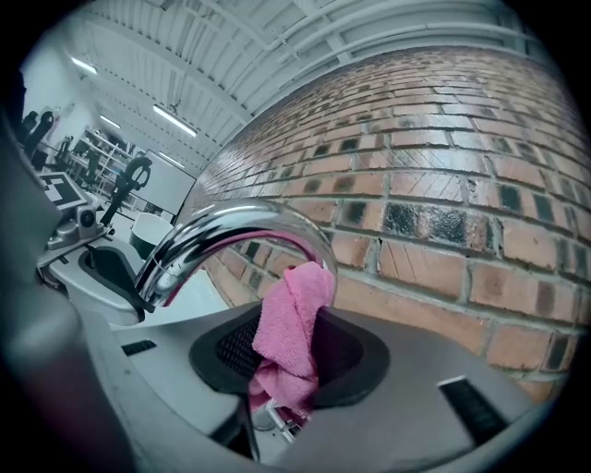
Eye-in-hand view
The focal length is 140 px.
> Where along the depth axis is pixel (225, 169), counting from the camera, in cm?
102.8 cm
> Length of the straight line joining pixel (225, 169) and pixel (279, 323), in cm?
123.8 cm
> Identify the one closer to the camera: pixel (298, 243) or pixel (338, 234).
pixel (298, 243)
> Can you tell if pixel (357, 293) is closer to the camera than pixel (176, 142)? Yes or no?
yes
> Work out how far pixel (227, 241) is from the camera's viewpoint. Report lengths in cm.
6.5 cm
